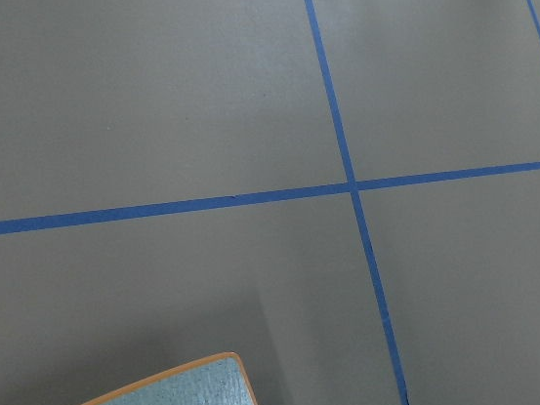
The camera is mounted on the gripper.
[request] Camera distance of the point at (439, 397)? Use a full sentence.
[reply] The camera's distance to the point at (439, 397) comes out to 46.1 centimeters.
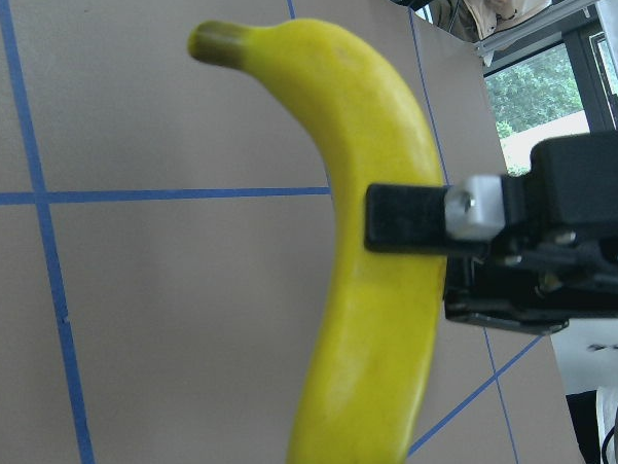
[request] Camera distance of the point at (214, 454)? Use a full sentence.
[reply] The camera's distance to the point at (214, 454) comes out to 46.3 centimeters.
